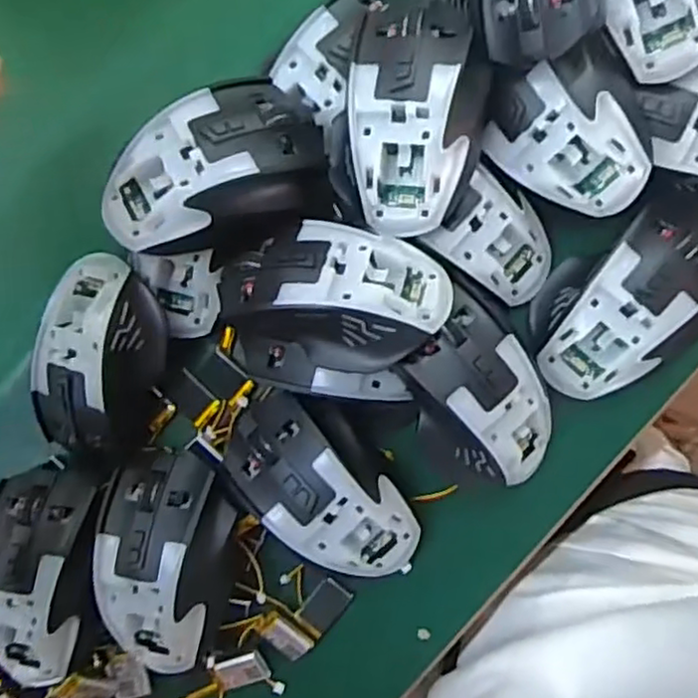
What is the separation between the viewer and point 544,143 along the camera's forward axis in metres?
0.351

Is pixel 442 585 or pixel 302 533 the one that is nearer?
pixel 302 533

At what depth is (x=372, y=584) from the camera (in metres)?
0.401

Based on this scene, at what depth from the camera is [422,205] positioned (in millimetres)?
346

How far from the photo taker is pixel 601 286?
1.192 feet

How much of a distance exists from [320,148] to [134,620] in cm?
27.3

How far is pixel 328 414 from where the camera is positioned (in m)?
0.376

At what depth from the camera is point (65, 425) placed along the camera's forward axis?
38.6cm

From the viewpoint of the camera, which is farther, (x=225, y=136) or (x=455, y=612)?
(x=455, y=612)

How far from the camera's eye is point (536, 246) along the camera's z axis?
38.5 centimetres

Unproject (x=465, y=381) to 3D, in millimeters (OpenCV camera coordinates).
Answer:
(58, 16, 345)

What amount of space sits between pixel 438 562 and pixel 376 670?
0.074 metres

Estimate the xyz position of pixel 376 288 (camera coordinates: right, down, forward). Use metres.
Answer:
(0.013, -0.028, 0.326)

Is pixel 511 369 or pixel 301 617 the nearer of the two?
pixel 511 369

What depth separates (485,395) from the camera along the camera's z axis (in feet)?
1.132

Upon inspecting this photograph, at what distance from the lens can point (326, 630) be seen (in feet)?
1.319

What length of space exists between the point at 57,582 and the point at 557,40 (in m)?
0.368

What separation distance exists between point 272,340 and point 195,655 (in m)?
0.175

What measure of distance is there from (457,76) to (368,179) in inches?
2.47

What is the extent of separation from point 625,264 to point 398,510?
0.176 m

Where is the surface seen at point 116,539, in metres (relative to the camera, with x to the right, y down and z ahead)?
(-0.123, 0.100, 0.367)
